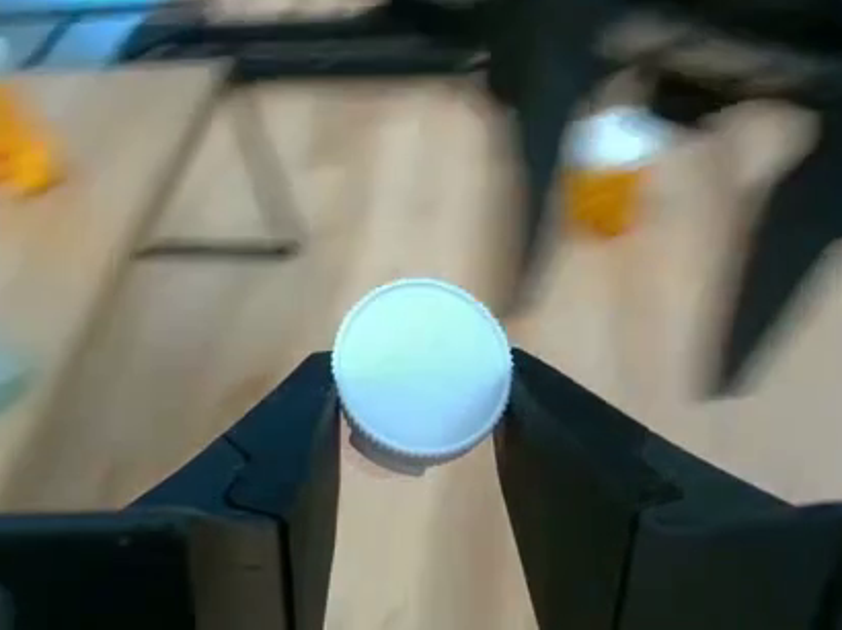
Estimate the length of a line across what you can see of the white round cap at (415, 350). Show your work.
Real size ~ 2.6 cm
Edge pixels: (393, 282), (452, 459)
Apparent size = sqrt((452 - 393)**2 + (459 - 282)**2) = 187 px
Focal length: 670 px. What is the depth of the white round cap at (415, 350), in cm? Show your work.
Depth = focal length * real size / apparent size = 670 * 2.6 / 187 = 9.3 cm
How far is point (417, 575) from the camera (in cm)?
30.2
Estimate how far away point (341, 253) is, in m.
0.435
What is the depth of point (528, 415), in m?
0.083
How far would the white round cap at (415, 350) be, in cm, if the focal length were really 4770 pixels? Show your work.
Depth = focal length * real size / apparent size = 4770 * 2.6 / 187 = 66.3 cm
